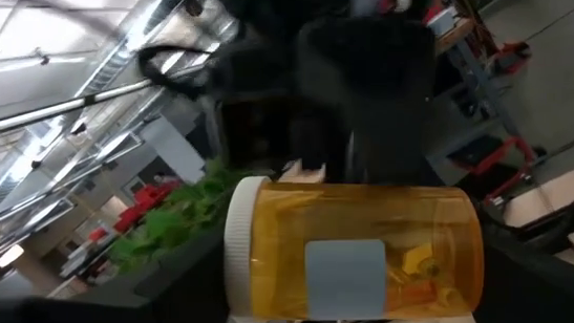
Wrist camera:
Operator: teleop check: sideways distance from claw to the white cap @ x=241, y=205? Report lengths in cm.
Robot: I'd say 3.2 cm left.
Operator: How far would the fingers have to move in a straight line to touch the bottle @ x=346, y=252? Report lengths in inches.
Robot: Distance is 0.9 in.
